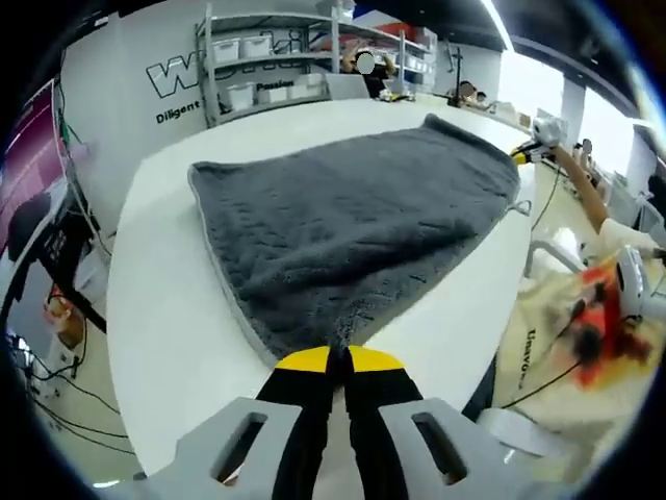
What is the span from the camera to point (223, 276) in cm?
15.2

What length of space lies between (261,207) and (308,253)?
10.4 cm

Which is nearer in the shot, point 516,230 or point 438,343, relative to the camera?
point 438,343

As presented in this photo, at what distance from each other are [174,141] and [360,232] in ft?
8.930

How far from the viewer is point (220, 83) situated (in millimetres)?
1740

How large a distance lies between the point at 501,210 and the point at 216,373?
340 millimetres

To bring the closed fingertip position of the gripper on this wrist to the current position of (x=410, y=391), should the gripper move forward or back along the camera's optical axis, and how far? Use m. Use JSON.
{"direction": "back", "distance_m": 0.057}

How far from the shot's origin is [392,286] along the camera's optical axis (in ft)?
0.489

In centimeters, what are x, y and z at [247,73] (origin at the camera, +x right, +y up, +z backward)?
(-108.5, 212.6, -187.4)

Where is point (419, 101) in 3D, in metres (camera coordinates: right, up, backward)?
(0.587, 1.041, -1.225)

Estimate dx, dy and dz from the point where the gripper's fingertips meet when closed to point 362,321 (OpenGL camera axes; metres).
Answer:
(0.018, 0.007, -0.004)

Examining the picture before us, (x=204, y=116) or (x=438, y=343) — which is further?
(x=204, y=116)

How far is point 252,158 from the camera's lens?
0.374m

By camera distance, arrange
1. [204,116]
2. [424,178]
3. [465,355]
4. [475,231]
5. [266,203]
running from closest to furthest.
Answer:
1. [465,355]
2. [475,231]
3. [266,203]
4. [424,178]
5. [204,116]

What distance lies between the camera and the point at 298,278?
0.143 metres

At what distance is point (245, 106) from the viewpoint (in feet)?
5.923

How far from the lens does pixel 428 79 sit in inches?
135.45

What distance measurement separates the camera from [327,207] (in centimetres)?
22.3

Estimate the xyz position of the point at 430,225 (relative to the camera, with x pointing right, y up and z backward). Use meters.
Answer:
(0.085, 0.021, -0.187)

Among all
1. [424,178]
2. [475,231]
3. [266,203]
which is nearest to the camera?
[475,231]

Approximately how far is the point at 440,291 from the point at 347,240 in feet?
0.271

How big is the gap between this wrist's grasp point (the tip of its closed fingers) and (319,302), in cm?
2.2

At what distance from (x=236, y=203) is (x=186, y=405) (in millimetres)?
207

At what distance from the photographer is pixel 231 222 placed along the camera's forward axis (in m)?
0.203

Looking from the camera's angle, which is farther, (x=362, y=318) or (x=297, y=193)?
(x=297, y=193)

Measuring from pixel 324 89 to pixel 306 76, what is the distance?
28.3cm

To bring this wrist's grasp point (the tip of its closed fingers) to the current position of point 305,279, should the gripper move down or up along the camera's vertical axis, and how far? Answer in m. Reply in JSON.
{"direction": "up", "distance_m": 0.030}
